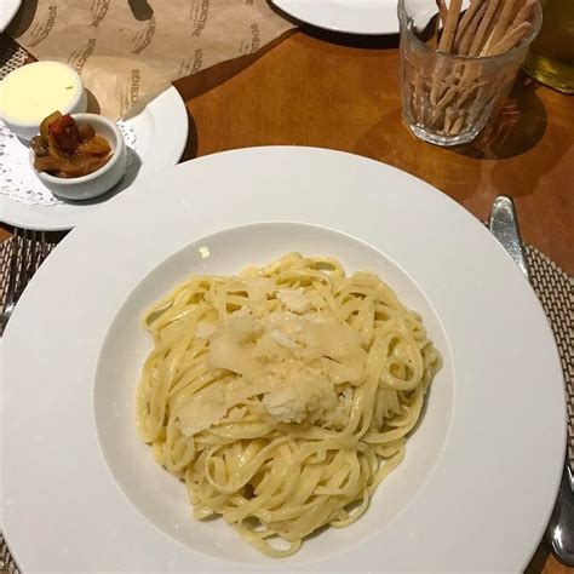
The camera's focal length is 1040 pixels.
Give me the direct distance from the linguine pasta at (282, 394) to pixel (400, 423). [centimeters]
7.9cm
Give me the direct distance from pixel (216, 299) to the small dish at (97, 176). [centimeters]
12.6cm
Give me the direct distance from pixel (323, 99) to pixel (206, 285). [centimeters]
19.6cm
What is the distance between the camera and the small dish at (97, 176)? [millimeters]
678mm
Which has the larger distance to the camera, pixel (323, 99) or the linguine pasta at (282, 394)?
pixel (323, 99)
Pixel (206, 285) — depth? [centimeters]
63.2cm
